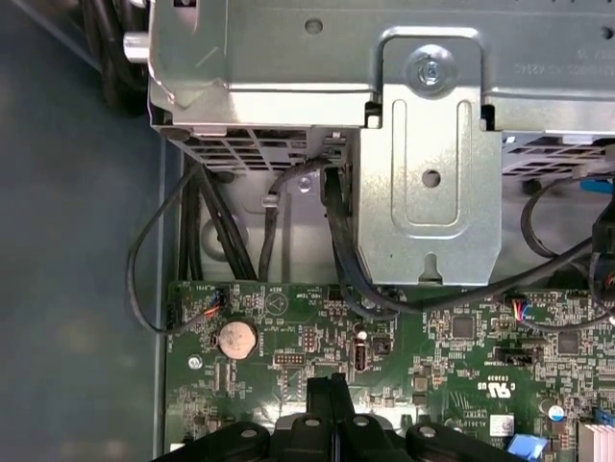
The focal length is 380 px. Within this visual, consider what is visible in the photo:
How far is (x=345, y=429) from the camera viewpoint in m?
0.101

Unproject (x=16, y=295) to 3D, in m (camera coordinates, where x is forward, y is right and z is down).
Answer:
(0.107, -0.082, 0.017)

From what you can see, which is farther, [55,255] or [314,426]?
[55,255]

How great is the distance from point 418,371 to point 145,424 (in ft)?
0.476

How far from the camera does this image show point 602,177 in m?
0.191

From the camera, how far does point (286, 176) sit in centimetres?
20.8

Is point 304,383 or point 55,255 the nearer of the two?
point 55,255

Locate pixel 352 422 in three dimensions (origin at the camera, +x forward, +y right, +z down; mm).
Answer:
(104, 13, 51)

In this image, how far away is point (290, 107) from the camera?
13.1 centimetres

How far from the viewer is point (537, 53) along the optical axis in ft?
0.421

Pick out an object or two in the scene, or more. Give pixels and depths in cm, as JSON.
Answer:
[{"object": "drive cage", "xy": [423, 144], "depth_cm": 12.8}]

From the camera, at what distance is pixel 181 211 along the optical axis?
0.226 m

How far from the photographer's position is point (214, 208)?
218 mm

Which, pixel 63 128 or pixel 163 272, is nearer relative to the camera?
pixel 63 128

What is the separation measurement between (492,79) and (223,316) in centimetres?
16.7

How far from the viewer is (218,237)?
223 millimetres

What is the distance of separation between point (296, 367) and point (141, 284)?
0.092 meters

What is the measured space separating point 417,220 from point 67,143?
12.1cm
